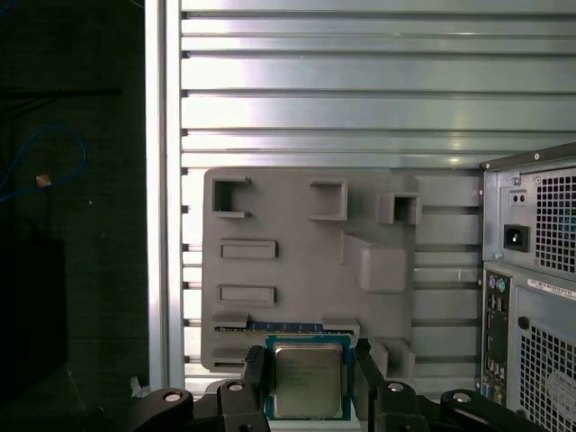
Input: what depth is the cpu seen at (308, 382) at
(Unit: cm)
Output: The camera is 15.1 cm from the cpu seen at (308, 382).
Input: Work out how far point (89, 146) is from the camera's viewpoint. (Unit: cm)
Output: It's 121.2 cm away.
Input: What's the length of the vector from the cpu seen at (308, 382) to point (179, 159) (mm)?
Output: It's about 283 mm.
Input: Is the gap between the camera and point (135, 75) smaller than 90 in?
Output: Yes
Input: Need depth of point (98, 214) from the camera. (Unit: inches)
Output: It's 47.9 in away.
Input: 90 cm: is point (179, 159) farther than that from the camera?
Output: No
